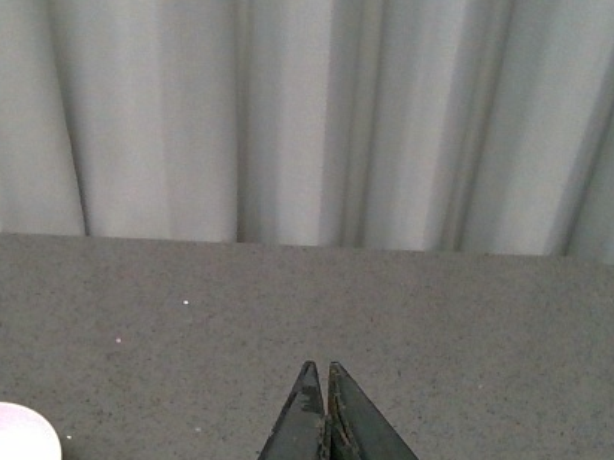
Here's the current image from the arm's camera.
If I'm looking through this camera, how far away is the surface at (549, 130) in meters? Reply in plain English.
=> Around 0.639 m.
Of the surface at (38, 204) and the surface at (213, 398), which lies nearer to the camera? Reply in plain English.
=> It looks like the surface at (213, 398) is nearer.
Between the surface at (139, 250) and the surface at (416, 381), which is at greater depth? Reply in plain English.
=> The surface at (139, 250), I'd say.
Next, the distance between the surface at (38, 204) and the surface at (213, 398). Report lengths in meters. Reply in plain English.
=> About 0.328 m.
What distance separates the surface at (304, 237) from the camera in meters? Reply in plain English.
=> Approximately 0.693 m.
Estimate how far the surface at (549, 130) lies from the surface at (304, 237) in the physical scene. Report lengths in meters. Reply in plain English.
=> Somewhere around 0.283 m.
What is the depth value of the surface at (29, 395) in meters? Reply in plain English.
=> Roughly 0.457 m.
